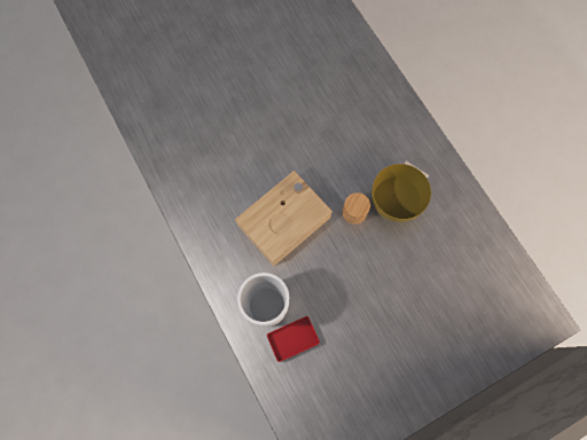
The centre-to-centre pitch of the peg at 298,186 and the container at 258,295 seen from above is 23 centimetres.
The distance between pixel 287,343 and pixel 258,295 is 11 centimetres.
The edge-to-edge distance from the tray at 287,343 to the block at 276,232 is 12 centimetres.
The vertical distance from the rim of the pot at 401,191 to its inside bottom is 5 centimetres.
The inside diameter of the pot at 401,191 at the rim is 11 centimetres.
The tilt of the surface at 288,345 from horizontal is 0°.
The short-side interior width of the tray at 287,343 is 5 centimetres.
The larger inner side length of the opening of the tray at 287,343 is 8 centimetres.
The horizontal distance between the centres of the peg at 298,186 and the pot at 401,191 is 20 centimetres.
